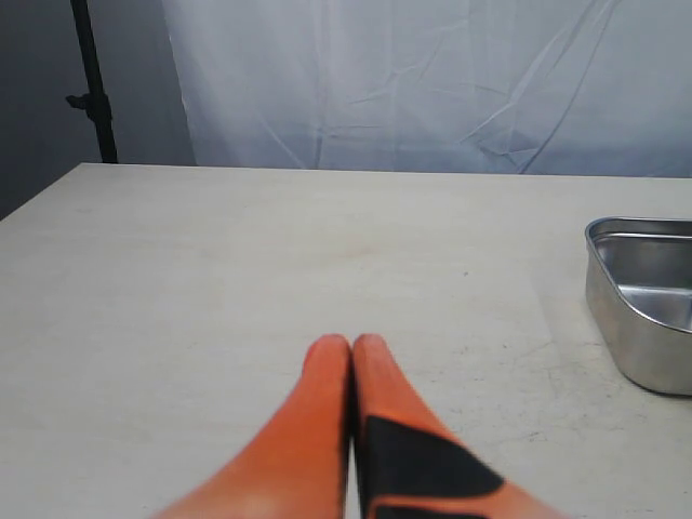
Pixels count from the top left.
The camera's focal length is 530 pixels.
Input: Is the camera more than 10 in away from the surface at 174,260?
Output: Yes
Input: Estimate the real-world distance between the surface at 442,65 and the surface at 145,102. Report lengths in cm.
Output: ~42.4 cm
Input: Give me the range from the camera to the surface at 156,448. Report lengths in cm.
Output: It's roughly 33.4 cm from the lens.
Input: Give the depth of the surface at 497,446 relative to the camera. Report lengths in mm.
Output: Looks like 334 mm.
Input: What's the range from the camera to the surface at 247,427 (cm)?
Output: 34.6 cm, roughly.
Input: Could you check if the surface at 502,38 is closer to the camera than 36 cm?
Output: No
